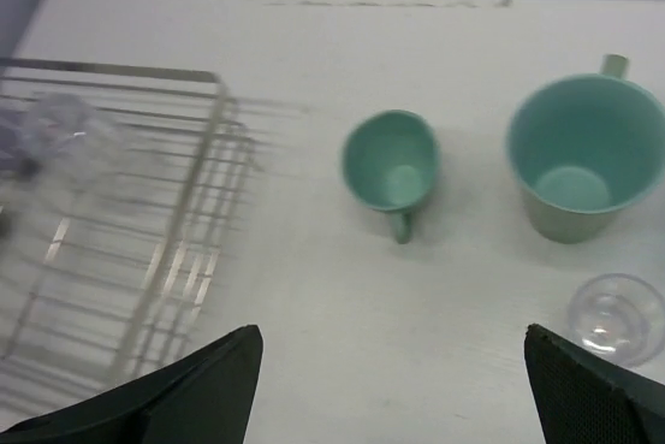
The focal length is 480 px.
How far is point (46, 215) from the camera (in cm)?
54.1
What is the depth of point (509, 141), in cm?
32.2
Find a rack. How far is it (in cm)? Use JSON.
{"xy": [105, 284], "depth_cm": 49.5}
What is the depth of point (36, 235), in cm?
53.6
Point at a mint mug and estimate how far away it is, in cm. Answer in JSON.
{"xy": [391, 149], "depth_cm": 43.9}
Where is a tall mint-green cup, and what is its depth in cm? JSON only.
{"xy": [592, 140], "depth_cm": 36.9}
